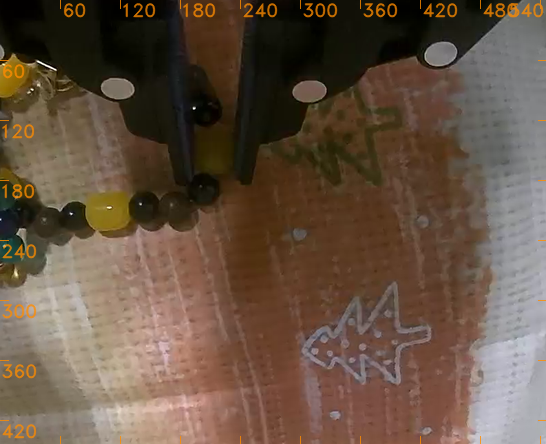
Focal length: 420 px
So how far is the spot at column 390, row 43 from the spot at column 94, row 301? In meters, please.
roughly 0.111 metres
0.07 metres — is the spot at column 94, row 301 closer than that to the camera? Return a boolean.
false
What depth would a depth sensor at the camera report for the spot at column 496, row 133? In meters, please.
roughly 0.124 metres
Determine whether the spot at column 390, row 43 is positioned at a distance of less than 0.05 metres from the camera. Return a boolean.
false
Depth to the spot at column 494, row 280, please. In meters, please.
roughly 0.131 metres
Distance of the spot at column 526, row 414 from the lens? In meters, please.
roughly 0.142 metres
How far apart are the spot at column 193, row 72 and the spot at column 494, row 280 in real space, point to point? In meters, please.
roughly 0.117 metres
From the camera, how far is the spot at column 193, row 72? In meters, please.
roughly 0.114 metres
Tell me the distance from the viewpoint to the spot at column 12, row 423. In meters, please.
roughly 0.125 metres
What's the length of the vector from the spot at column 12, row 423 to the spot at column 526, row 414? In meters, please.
roughly 0.210 metres
